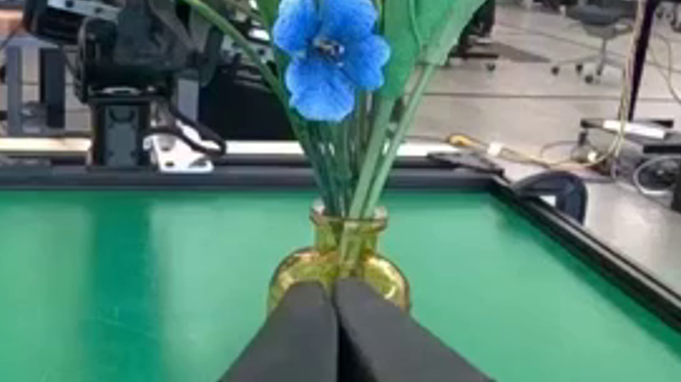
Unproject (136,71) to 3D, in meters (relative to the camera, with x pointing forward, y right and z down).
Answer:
(0.696, -0.180, -0.105)

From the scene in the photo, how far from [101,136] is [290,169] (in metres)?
0.189

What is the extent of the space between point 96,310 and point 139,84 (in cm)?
27.2

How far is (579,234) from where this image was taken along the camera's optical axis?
69.7cm

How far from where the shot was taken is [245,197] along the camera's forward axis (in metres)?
0.745

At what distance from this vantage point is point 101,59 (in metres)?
0.656

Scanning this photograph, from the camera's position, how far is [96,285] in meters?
0.538

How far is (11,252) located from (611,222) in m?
3.104

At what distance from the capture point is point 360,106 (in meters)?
0.329

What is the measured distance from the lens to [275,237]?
65.6 cm

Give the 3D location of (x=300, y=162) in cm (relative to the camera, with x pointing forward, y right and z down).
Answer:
(83.5, -4.4, -3.0)

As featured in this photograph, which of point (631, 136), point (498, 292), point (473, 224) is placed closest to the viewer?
point (498, 292)

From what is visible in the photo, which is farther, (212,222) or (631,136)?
(631,136)

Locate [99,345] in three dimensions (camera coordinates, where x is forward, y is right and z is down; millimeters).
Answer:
(463, -143, 91)

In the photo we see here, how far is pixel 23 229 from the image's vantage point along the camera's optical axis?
62.1 cm

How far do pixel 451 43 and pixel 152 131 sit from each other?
514 millimetres

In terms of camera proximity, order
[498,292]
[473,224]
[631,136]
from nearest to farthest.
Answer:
[498,292], [473,224], [631,136]

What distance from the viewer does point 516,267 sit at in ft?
2.105

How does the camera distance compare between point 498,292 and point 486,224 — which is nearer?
point 498,292

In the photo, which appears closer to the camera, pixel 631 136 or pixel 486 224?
pixel 486 224

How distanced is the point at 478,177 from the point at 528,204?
0.260 ft

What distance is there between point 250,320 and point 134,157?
290 mm

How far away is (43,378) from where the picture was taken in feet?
1.395
